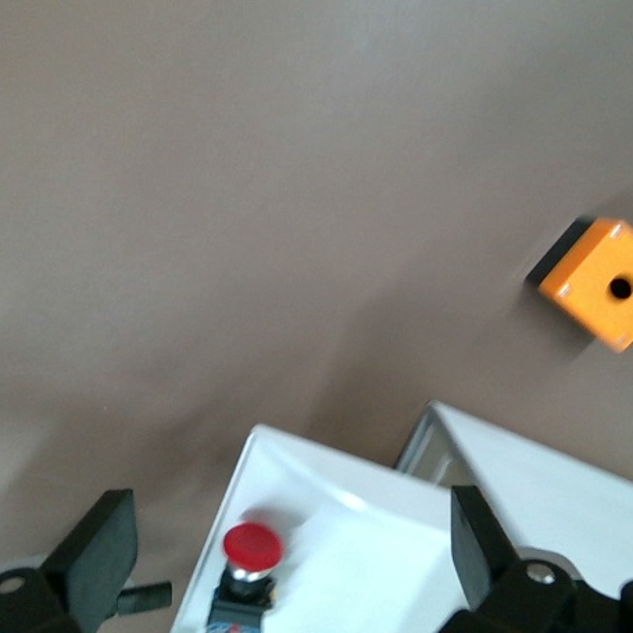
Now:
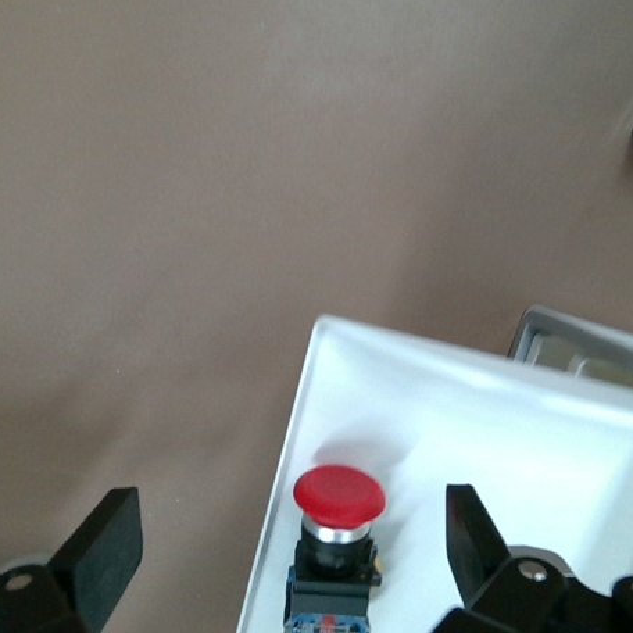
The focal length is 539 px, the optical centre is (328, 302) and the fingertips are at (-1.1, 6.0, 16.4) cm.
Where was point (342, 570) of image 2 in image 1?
[248, 597]
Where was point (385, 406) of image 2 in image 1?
[293, 489]
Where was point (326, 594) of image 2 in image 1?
[235, 611]
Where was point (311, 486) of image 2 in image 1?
[235, 540]
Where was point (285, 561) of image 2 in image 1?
[212, 583]
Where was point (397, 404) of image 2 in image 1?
[302, 490]
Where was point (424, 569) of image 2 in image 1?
[305, 599]
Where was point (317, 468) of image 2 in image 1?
[241, 525]
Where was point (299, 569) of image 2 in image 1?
[220, 592]
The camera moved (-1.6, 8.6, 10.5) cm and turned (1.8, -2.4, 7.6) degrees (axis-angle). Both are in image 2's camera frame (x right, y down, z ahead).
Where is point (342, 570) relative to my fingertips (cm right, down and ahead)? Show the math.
In image 1: (248, 597)
Lens distortion: small
Without the rotation = (248, 597) rotated by (-1.8, 2.4, -7.6) degrees = (311, 625)
Shift in y = 625 − 570 = 55 px
Pixels from centre = 625 − 302 = 323 px
Depth = (focal length × move down − pixels from centre × move ahead) / shift = (539 × 8.6 − 323 × 10.5) / 55 = (4635.4 − 3391.5) / 55 = 1243.9 / 55 = 22.6 cm
Right of the camera = (x − centre x) × depth / focal length = (342 − 328) × 22.6 / 539 = 0.6 cm
Down from the camera = (y − centre y) × depth / focal length = (570 − 302) × 22.6 / 539 = 11.2 cm
From the fingertips = (right, down, depth) − fingertips = (0.6, 11.2, 22.6) − (-1.1, 6.0, 16.4) = (1.7, 5.2, 6.2) cm
Between the fingers? no
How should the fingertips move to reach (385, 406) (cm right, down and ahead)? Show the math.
In image 1: (293, 489)
Lens distortion: small
Without the rotation = (293, 489) rotated by (-1.8, 2.4, -7.6) degrees = (342, 509)
Shift in y = 509 − 406 = 103 px
Pixels from centre = 509 − 302 = 207 px
Depth = (focal length × move down − pixels from centre × move ahead) / shift = (539 × 8.6 − 207 × 10.5) / 103 = (4635.4 − 2173.5) / 103 = 2461.9 / 103 = 23.9 cm
Right of the camera = (x − centre x) × depth / focal length = (385 − 328) × 23.9 / 539 = 2.5 cm
Down from the camera = (y − centre y) × depth / focal length = (406 − 302) × 23.9 / 539 = 4.6 cm
From the fingertips = (right, down, depth) − fingertips = (2.5, 4.6, 23.9) − (-1.1, 6.0, 16.4) = (3.6, -1.4, 7.5) cm
Between the fingers? no
